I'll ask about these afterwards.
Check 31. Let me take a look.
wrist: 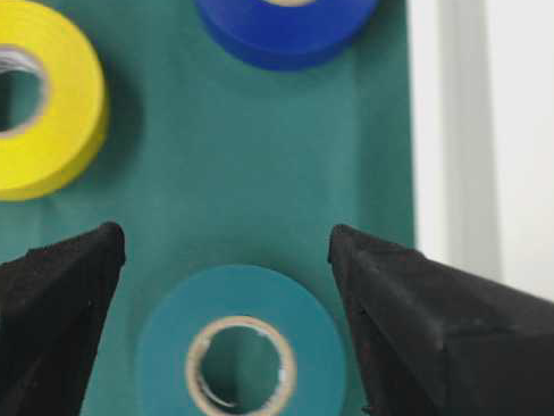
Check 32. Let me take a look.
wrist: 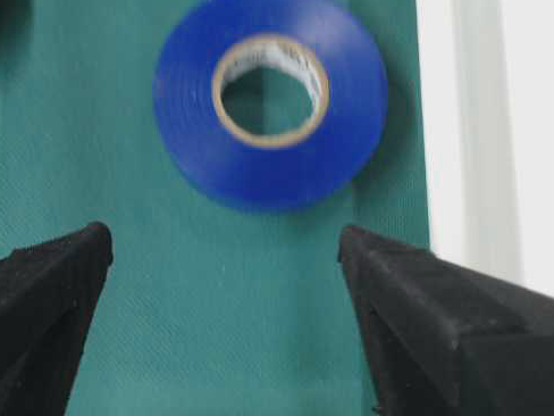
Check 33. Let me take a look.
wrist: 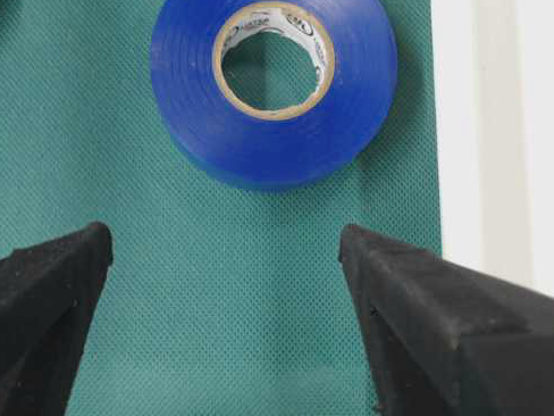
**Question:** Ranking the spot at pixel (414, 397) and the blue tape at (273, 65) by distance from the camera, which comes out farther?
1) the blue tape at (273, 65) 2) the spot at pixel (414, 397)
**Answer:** 1) the blue tape at (273, 65)

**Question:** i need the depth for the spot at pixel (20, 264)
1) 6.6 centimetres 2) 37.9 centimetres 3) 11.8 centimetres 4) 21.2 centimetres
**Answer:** 3) 11.8 centimetres

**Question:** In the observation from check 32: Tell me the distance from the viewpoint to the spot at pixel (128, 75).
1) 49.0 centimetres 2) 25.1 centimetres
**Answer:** 2) 25.1 centimetres

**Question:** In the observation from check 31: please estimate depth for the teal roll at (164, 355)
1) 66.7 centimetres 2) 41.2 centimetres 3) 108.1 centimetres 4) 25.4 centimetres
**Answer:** 4) 25.4 centimetres

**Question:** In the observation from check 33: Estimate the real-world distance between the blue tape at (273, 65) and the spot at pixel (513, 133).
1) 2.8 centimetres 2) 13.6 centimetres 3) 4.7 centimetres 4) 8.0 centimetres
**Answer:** 4) 8.0 centimetres

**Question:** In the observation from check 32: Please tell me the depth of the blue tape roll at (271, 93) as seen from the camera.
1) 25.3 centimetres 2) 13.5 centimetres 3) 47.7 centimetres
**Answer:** 1) 25.3 centimetres

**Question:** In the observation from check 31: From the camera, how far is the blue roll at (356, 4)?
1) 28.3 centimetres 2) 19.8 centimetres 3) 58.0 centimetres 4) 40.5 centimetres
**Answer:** 1) 28.3 centimetres

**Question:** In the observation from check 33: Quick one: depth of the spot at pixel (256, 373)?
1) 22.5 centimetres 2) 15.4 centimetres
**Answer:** 1) 22.5 centimetres

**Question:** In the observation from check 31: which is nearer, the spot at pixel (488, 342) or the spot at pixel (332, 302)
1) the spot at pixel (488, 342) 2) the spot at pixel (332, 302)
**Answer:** 1) the spot at pixel (488, 342)

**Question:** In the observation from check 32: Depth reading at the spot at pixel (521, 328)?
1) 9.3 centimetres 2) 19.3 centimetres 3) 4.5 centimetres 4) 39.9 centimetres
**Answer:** 1) 9.3 centimetres

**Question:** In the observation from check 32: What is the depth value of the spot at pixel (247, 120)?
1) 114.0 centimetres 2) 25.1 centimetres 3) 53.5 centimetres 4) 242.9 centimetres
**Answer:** 2) 25.1 centimetres

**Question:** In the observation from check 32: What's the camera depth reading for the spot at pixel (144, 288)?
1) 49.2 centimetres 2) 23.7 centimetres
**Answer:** 2) 23.7 centimetres

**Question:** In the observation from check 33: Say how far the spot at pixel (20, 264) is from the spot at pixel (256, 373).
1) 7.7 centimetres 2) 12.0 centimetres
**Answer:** 2) 12.0 centimetres

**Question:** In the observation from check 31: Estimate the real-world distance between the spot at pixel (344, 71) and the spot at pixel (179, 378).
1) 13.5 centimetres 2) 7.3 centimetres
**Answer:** 1) 13.5 centimetres

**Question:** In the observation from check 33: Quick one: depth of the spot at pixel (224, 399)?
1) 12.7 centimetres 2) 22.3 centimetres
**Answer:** 2) 22.3 centimetres

